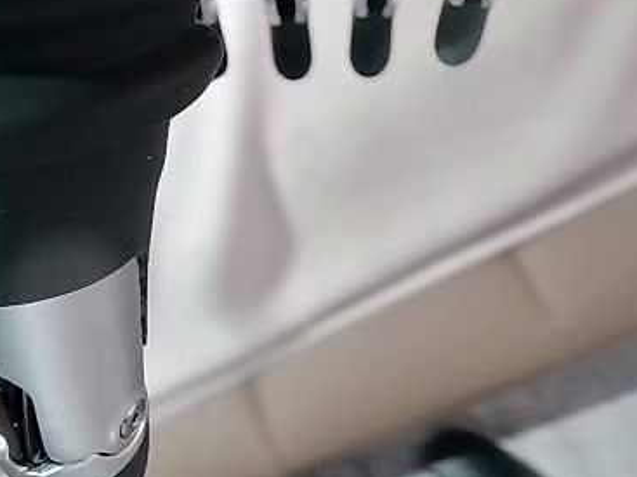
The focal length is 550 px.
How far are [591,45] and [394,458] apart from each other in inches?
18.32

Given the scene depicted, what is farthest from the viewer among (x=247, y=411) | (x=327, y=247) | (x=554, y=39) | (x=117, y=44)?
(x=247, y=411)

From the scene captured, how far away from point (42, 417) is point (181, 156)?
0.300 meters

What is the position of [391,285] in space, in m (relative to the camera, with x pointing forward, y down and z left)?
(0.484, 0.040, -0.063)

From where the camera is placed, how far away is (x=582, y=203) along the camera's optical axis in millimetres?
452

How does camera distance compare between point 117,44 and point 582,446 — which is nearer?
point 117,44

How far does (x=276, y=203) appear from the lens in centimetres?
39.9

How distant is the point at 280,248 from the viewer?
43.1 centimetres

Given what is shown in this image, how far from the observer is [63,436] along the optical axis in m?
0.076

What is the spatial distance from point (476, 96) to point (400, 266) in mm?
161

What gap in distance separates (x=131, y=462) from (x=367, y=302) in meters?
0.413

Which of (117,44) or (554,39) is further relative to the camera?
(554,39)

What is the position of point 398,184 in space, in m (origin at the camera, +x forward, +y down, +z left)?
(0.407, -0.040, -0.059)

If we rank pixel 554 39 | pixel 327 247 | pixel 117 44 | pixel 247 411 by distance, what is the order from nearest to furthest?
pixel 117 44 → pixel 554 39 → pixel 327 247 → pixel 247 411

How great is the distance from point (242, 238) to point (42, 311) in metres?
0.353

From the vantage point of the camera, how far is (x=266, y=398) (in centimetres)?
53.1

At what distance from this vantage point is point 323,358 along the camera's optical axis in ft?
1.689

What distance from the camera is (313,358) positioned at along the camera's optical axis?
1.697ft

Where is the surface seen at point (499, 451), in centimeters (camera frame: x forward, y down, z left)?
(57.7, 21.4, -18.0)

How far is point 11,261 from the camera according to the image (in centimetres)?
6.0

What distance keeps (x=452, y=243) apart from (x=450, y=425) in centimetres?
25.2

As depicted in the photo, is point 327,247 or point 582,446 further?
point 582,446

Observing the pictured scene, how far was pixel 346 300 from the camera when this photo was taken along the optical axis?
489mm
